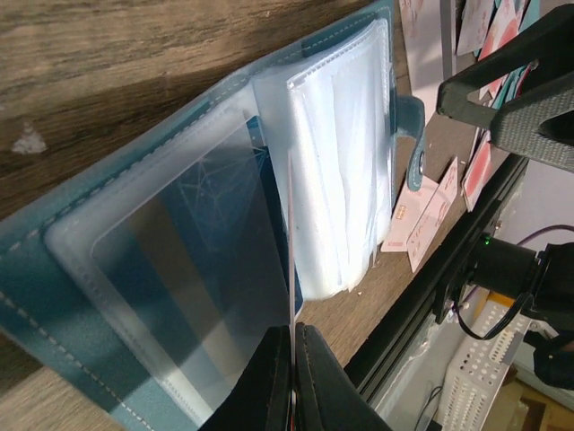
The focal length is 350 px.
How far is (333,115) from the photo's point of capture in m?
0.11

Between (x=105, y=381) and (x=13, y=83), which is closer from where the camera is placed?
(x=13, y=83)

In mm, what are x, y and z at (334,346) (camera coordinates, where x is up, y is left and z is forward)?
(-78, -27, 214)

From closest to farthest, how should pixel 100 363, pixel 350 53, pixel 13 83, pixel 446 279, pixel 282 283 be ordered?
pixel 13 83
pixel 100 363
pixel 350 53
pixel 282 283
pixel 446 279

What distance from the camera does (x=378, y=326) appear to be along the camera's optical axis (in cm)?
31.0

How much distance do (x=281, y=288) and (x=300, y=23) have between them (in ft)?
0.29

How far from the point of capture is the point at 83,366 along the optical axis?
3.17 inches

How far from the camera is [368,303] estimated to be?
23.3 cm

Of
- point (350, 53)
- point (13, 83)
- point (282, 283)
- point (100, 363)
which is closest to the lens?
point (13, 83)

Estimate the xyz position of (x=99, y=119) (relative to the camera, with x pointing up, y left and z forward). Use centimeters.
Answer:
(2.1, 4.1, 7.4)

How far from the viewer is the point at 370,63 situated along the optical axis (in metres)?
0.12

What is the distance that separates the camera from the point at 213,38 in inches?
3.46

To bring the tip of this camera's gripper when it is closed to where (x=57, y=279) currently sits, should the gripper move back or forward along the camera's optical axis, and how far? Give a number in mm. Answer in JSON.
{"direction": "back", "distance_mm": 26}

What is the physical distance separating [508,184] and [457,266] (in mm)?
230

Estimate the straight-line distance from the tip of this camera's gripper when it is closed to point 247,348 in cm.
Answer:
3.8

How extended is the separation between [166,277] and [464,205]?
1.136 feet

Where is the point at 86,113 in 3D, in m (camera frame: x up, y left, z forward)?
(0.022, 0.042, 0.072)

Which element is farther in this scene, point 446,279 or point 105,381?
point 446,279

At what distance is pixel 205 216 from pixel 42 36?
1.95 inches

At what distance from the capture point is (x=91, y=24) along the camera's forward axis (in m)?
0.07

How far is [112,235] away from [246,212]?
0.04 m

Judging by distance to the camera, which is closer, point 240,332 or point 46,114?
point 46,114

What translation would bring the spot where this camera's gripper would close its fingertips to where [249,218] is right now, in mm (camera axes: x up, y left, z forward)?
(35, 13, 11)

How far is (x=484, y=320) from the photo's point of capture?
693mm

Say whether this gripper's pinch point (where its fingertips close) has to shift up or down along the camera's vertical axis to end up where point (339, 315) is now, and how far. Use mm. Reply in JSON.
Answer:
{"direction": "down", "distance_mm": 22}

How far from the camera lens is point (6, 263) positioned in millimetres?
62

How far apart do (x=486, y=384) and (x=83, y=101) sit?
0.72 meters
